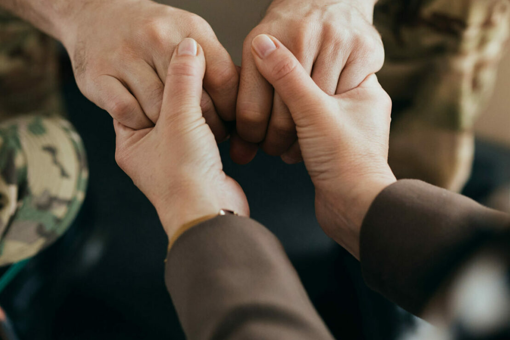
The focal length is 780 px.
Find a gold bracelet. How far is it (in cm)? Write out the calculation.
Pixel: (193, 224)
Edge pixels: (168, 243), (225, 208)
Apparent size = sqrt((225 - 168)**2 + (243 - 208)**2) = 67 px
Actual size ~ 5.8 cm
Distance from the camera = focal length * actual size / apparent size = 780 * 5.8 / 67 = 67.5 cm
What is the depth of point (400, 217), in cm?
67.9
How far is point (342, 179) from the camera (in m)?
0.756
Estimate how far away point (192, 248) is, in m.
0.643
